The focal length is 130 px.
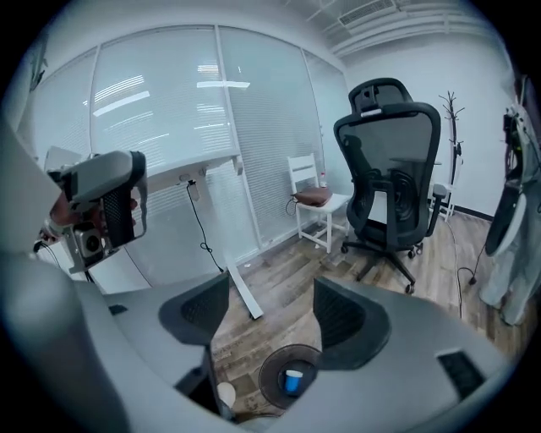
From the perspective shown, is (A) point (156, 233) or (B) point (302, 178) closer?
(A) point (156, 233)

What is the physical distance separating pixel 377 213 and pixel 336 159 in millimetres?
1387

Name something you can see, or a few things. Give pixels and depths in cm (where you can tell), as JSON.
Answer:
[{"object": "blue paper cup", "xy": [292, 383]}, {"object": "black office chair", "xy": [388, 168], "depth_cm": 47.4}, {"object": "white chair", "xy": [337, 202], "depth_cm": 103.1}, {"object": "trash bin", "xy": [269, 375]}]

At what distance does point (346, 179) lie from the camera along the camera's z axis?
6.286 ft

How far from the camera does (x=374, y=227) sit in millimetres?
590

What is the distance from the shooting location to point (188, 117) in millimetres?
700

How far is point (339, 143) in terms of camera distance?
0.625 m

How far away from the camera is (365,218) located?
59.3 centimetres

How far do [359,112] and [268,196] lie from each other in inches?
36.29

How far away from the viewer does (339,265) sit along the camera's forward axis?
0.920m

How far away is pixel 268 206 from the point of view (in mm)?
1207

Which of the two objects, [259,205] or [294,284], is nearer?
[294,284]

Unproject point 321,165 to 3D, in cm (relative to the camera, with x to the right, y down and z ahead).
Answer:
(62.1, -55.8, 149.0)

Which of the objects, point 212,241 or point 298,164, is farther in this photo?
point 298,164

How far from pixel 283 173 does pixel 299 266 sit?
858 millimetres

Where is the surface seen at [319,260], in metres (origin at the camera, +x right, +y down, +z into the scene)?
(0.412, 0.432, 1.017)

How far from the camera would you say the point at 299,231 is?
1373 millimetres

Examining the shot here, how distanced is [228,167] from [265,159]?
0.332 metres
